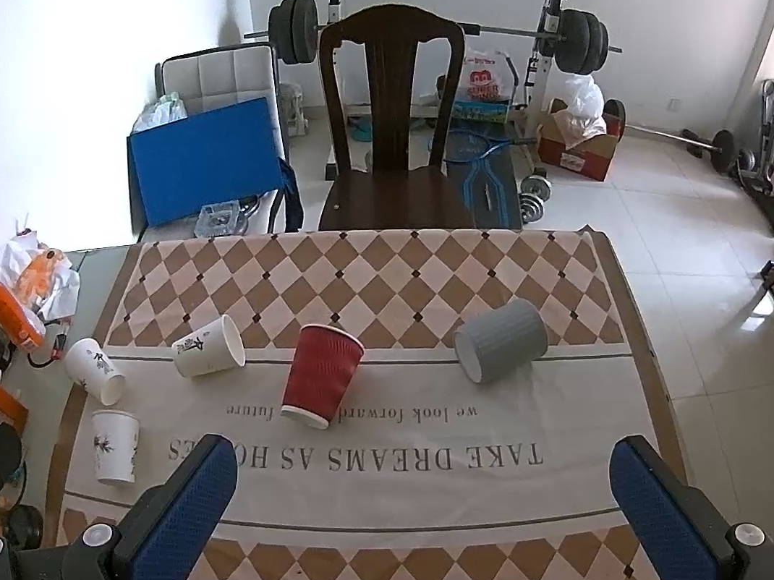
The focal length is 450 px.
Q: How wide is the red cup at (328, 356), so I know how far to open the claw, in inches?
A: 2.9 in wide.
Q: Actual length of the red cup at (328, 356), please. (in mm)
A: Somewhere around 119 mm.
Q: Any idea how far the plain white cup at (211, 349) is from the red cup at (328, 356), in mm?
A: Straight line: 162 mm.
